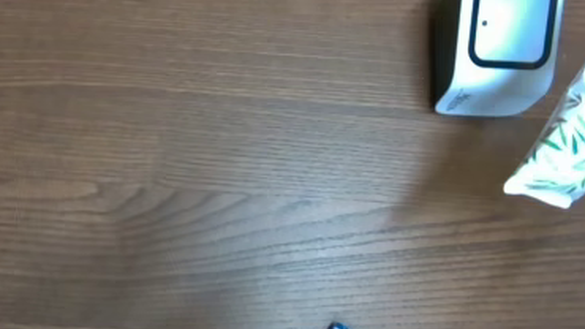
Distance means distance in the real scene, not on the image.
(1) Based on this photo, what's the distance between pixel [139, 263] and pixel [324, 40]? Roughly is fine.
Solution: 10 inches
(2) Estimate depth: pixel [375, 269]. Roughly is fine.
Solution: 18 inches
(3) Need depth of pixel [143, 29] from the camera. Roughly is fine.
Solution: 19 inches
